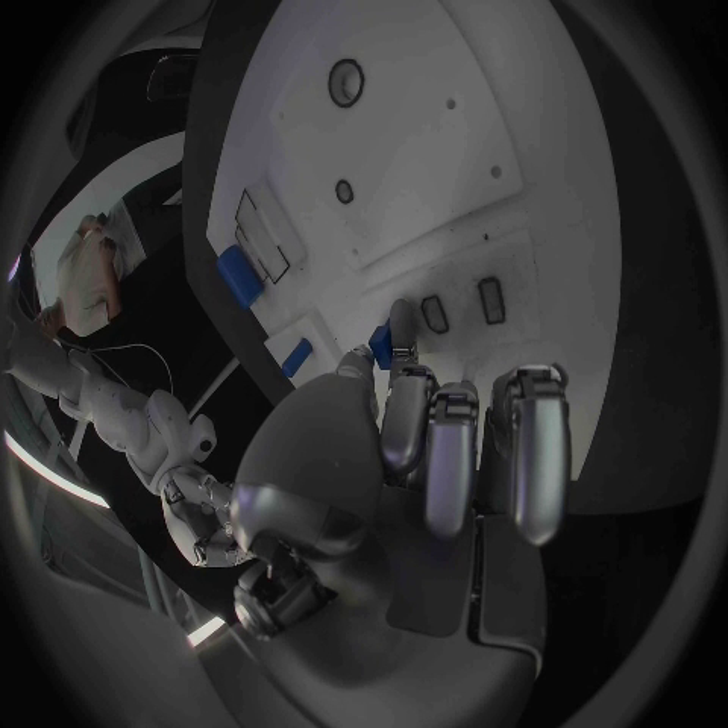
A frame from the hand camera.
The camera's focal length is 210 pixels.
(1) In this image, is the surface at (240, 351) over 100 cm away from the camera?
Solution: no
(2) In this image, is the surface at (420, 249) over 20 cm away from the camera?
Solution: no
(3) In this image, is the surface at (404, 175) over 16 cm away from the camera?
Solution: no
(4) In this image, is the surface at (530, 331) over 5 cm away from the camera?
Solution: yes
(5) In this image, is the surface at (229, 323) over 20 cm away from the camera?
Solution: yes
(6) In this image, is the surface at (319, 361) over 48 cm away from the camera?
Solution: no
